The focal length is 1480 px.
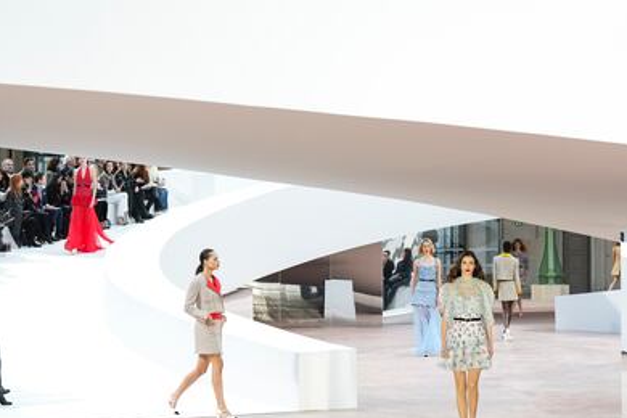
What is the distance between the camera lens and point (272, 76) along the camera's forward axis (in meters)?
7.70

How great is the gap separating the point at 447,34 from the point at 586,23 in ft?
2.55

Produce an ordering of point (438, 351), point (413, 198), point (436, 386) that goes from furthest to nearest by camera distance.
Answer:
1. point (438, 351)
2. point (436, 386)
3. point (413, 198)

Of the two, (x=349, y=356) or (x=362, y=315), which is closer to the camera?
(x=349, y=356)

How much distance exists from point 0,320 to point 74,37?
11631 millimetres

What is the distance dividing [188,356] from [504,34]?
958cm

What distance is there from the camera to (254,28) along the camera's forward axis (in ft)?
25.2

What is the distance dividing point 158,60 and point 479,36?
1.73m

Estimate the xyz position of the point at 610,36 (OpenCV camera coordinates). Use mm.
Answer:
(1616, -942, 8071)

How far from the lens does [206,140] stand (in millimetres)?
9494

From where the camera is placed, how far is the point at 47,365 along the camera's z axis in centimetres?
1707

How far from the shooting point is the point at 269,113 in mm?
7841

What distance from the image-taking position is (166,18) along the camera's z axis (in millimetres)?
7564

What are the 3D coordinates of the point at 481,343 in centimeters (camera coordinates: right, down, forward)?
(138, 110, 1219)

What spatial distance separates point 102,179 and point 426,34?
66.4ft

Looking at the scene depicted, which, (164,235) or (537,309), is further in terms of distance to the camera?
(537,309)

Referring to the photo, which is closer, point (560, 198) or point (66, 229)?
point (560, 198)

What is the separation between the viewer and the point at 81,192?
24.0m

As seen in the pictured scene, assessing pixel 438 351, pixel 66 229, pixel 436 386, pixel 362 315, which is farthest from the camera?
pixel 362 315

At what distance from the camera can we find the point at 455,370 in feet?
40.3

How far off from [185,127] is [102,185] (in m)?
18.9

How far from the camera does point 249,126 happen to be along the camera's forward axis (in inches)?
333

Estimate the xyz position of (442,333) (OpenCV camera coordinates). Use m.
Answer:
(1.07, 1.03, 12.30)
